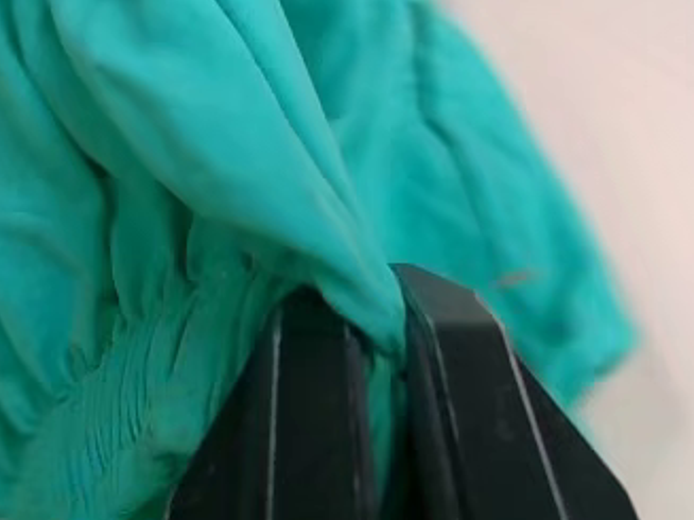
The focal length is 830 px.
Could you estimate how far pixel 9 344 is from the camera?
13.4cm

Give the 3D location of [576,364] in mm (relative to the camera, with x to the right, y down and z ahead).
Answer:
(45, 20, 167)

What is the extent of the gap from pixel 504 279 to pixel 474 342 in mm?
93

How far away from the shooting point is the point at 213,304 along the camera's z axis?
10.2 centimetres

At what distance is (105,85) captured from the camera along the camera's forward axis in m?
0.091

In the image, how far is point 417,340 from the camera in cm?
7.2

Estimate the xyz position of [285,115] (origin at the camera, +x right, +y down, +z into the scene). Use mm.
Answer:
(-6, -15, 85)

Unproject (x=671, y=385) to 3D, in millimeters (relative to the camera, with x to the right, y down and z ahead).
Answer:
(78, 30, 205)

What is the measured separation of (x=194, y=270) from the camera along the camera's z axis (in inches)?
4.30

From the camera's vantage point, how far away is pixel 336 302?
7.4 cm

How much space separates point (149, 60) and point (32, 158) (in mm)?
53

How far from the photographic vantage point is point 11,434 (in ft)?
0.454

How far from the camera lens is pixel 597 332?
171mm

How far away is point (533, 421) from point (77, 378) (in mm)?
85

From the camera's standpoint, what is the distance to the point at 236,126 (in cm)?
8.1
